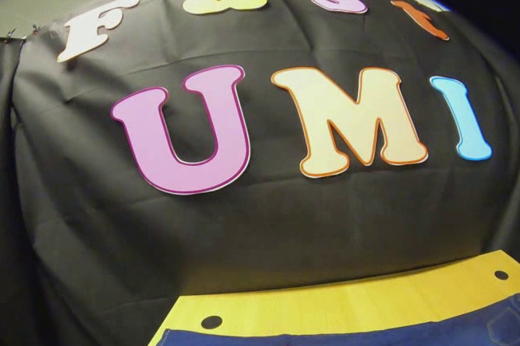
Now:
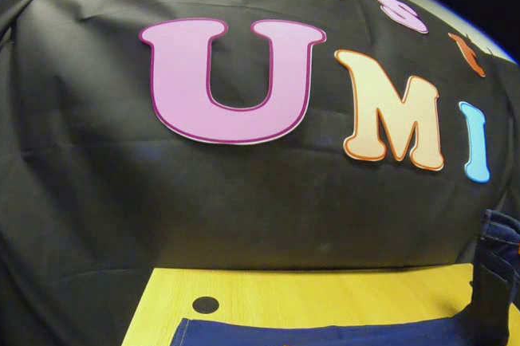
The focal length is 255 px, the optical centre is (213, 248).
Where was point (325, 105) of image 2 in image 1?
[276, 133]
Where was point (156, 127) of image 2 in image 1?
[148, 188]
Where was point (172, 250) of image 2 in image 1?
[191, 281]
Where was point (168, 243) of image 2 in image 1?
[186, 275]
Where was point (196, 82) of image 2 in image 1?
[162, 147]
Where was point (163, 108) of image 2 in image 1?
[148, 173]
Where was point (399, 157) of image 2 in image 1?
[367, 162]
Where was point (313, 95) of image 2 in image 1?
[254, 132]
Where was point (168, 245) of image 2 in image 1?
[187, 277]
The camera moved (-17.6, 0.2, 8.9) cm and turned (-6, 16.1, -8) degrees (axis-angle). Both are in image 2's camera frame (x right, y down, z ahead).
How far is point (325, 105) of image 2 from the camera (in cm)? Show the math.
Same point in image 1: (276, 133)
Lens distortion: too large to triangulate
Depth by eye ≈ 36.8 cm
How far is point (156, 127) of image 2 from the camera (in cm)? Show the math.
Same point in image 1: (148, 188)
Lens distortion: too large to triangulate
Depth by eye ≈ 40.7 cm
